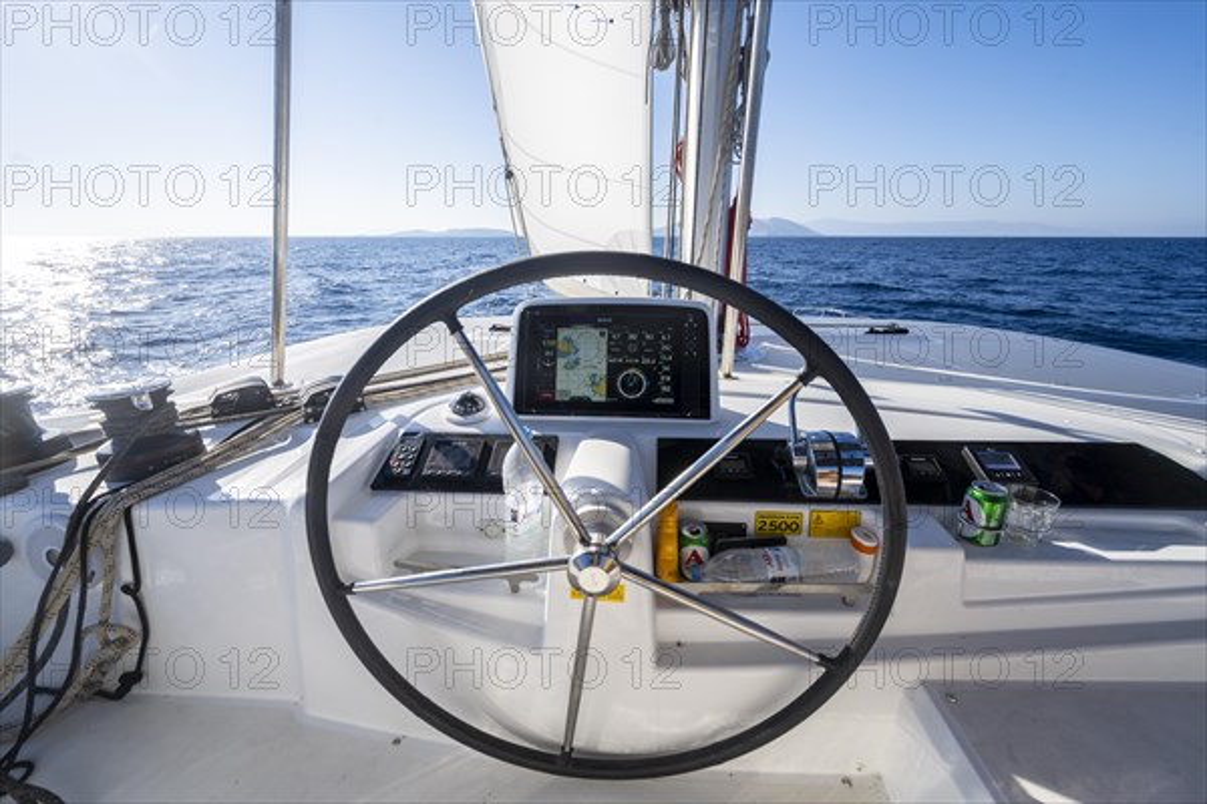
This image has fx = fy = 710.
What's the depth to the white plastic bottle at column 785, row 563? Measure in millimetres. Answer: 928
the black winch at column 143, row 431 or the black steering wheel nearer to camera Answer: black steering wheel
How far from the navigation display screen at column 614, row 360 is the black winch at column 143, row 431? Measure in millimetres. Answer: 717
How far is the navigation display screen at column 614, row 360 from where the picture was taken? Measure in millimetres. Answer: 1082
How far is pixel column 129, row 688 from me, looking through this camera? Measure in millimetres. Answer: 1077
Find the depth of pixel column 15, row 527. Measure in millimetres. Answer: 1005
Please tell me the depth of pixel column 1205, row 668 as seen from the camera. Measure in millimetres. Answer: 906
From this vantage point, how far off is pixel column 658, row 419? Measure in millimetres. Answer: 1100
